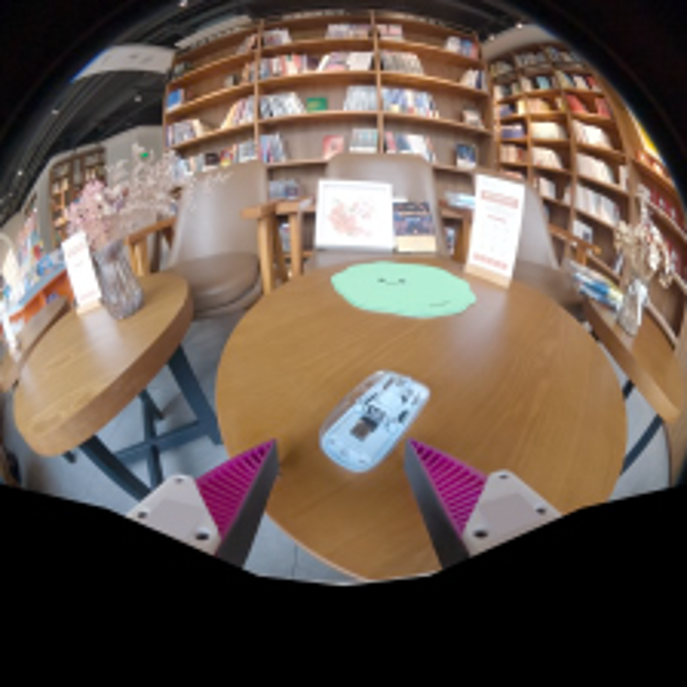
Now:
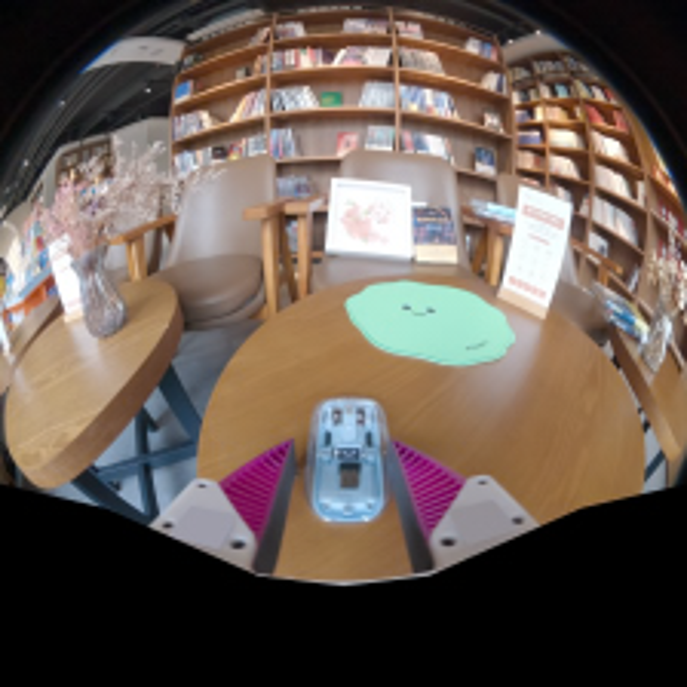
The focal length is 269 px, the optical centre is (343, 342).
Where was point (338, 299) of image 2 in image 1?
[325, 276]
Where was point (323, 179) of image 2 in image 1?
[311, 181]
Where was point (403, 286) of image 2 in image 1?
[380, 266]
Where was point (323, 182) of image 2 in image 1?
[311, 184]
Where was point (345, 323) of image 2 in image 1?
[329, 292]
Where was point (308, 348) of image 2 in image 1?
[301, 310]
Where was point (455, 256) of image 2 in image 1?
[434, 245]
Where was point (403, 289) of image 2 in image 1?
[379, 268]
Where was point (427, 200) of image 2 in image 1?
[407, 196]
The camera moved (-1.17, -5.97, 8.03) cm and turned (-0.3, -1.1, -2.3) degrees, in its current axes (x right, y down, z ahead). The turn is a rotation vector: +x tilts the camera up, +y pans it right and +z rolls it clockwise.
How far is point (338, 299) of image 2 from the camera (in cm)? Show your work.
Same point in image 1: (325, 276)
Lens distortion: small
Corrected for the turn = (325, 276) rotated by (0.3, 1.1, 2.3) degrees = (333, 274)
Disparity in y = 274 - 299 = -25 px
Pixels from centre = 274 - 342 = -68 px
Depth = (focal length * move down - pixels from centre * move ahead) / disparity = (269 * (-5.97) - (-68) * 8.03) / (-25) = (-1605.93 - (-546.04)) / (-25) = -1059.89 / (-25) = 42.4 cm
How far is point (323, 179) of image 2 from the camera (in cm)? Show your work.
Same point in image 1: (311, 181)
Lens distortion: too large to triangulate
Depth: about 180.5 cm
